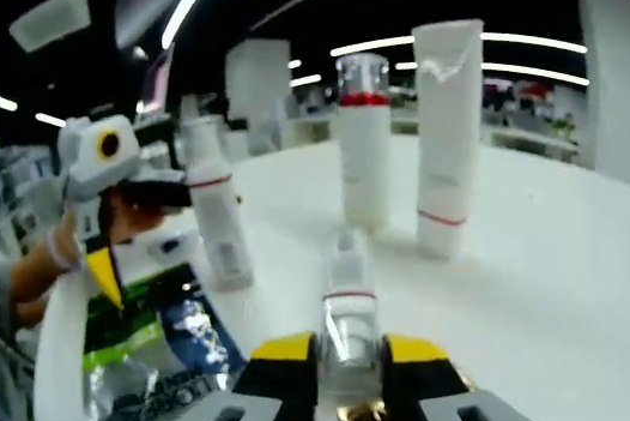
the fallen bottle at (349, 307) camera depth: 12.2 cm
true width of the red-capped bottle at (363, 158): 4.5 cm
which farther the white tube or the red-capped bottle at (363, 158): the red-capped bottle
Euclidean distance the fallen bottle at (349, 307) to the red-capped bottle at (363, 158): 13.5 cm
